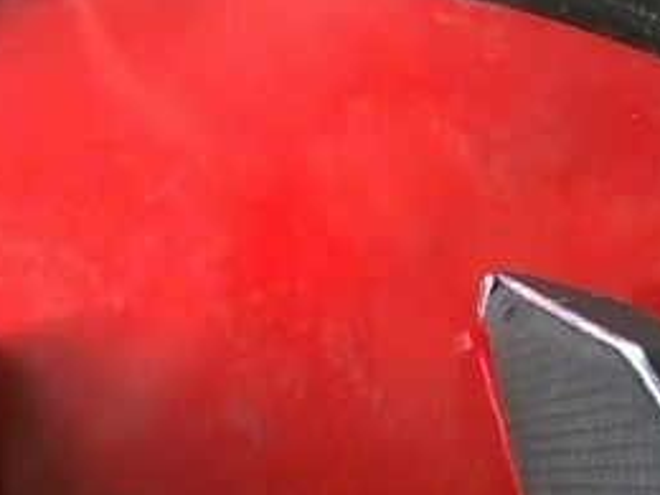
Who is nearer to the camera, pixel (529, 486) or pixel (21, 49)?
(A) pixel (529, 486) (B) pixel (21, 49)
(A) pixel (529, 486)
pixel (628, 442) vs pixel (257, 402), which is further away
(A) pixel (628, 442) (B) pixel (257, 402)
(B) pixel (257, 402)
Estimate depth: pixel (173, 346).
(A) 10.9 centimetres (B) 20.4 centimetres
(A) 10.9 centimetres
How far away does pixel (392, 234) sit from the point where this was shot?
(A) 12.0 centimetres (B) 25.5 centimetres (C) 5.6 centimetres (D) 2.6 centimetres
(A) 12.0 centimetres
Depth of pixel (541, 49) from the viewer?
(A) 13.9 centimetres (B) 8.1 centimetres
(A) 13.9 centimetres
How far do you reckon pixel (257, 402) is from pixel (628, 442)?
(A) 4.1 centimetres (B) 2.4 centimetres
(A) 4.1 centimetres
